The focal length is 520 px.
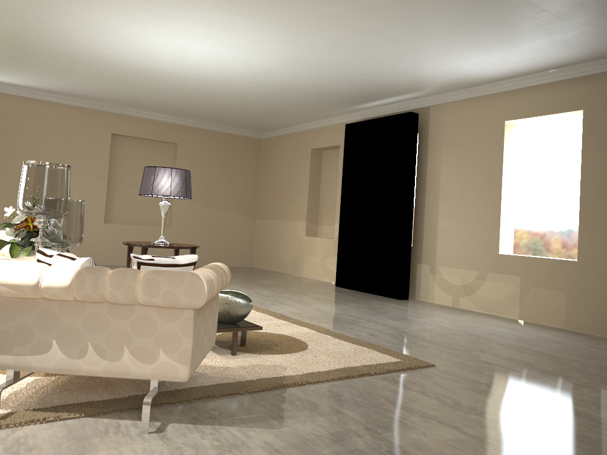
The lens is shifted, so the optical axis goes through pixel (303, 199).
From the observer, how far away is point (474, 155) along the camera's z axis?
5.56m

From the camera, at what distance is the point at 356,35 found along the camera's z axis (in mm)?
4368

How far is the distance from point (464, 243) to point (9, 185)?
5845 millimetres

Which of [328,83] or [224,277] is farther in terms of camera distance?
[328,83]

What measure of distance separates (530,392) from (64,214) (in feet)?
8.43

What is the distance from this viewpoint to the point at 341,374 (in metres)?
2.66

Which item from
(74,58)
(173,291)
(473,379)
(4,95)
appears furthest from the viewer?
(4,95)

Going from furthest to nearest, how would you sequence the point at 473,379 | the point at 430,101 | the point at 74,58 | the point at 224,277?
the point at 430,101 > the point at 74,58 > the point at 473,379 > the point at 224,277

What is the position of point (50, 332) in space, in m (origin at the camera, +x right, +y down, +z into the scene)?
(-0.91, 0.48, 1.89)

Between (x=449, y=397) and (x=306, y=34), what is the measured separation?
3113 mm

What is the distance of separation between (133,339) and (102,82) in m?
5.34

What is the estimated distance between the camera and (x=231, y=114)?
26.0 ft

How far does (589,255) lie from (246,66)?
368 centimetres

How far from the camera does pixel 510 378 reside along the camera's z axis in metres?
2.85

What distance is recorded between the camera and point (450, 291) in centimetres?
566

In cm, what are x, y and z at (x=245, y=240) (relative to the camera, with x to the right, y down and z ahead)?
(-100, 70, 905)

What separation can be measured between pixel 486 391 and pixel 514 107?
3.44 meters

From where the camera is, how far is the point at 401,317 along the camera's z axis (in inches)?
183

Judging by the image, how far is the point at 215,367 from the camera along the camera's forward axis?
8.60 ft

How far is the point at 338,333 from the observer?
3680 millimetres

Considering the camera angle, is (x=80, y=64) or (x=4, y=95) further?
(x=4, y=95)

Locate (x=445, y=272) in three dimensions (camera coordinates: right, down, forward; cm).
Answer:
(155, 80, 574)

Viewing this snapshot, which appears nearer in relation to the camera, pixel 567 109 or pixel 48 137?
pixel 567 109
